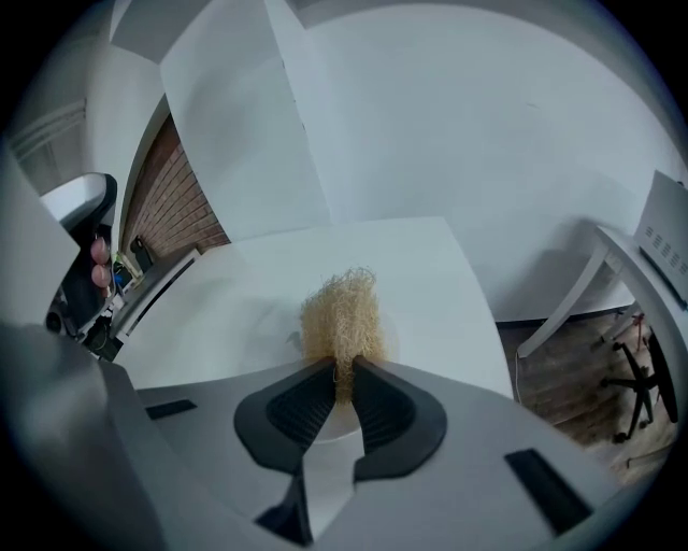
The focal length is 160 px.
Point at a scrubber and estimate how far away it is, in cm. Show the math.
Location: (341, 315)
Endpoints: (332, 276), (351, 401)
Span in the image = √((351 - 332)² + (401 - 276)²) = 126 px
Real span ≈ 8.0 cm
Depth = focal length × real span / span in the image = 160 × 8.0 / 126 = 10.2 cm
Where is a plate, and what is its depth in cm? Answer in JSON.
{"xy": [393, 339], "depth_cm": 14.2}
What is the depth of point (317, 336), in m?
0.108
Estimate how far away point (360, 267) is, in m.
0.228
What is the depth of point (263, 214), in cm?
38.0
